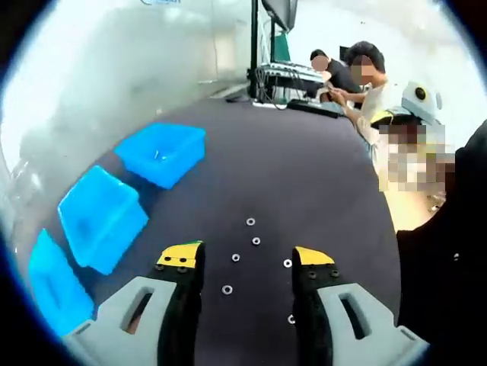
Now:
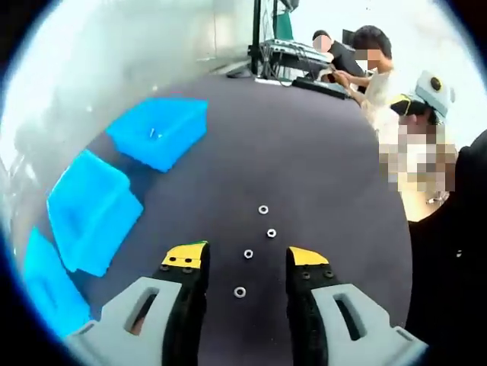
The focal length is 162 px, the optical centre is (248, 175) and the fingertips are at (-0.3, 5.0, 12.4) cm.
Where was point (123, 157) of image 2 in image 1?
[130, 174]
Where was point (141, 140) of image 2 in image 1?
[147, 161]
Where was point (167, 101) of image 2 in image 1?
[169, 125]
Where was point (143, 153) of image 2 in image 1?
[148, 172]
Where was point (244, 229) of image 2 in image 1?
[236, 238]
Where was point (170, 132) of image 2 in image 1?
[174, 154]
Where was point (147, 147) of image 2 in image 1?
[152, 167]
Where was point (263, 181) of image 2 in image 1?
[254, 197]
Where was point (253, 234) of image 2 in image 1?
[243, 242]
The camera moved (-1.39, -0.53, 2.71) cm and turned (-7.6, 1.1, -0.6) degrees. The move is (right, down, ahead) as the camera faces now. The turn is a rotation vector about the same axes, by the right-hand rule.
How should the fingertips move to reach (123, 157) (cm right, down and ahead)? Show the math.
In image 1: (130, 174)
Lens distortion: too large to triangulate
Depth by eye ≈ 21.8 cm
Right of the camera ≈ -21.6 cm
Down from the camera ≈ -3.2 cm
Offset = (right, down, depth) - fingertips = (-21.6, -3.2, 21.8) - (-0.3, 5.0, 12.4) = (-21.3, -8.2, 9.4) cm
Would closing now pinch that exact spot? no
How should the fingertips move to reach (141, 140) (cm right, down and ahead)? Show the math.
In image 1: (147, 161)
Lens distortion: too large to triangulate
Depth by eye ≈ 16.5 cm
Right of the camera ≈ -13.1 cm
Down from the camera ≈ -4.3 cm
Offset = (right, down, depth) - fingertips = (-13.1, -4.3, 16.5) - (-0.3, 5.0, 12.4) = (-12.8, -9.3, 4.1) cm
Would closing now pinch that exact spot? no
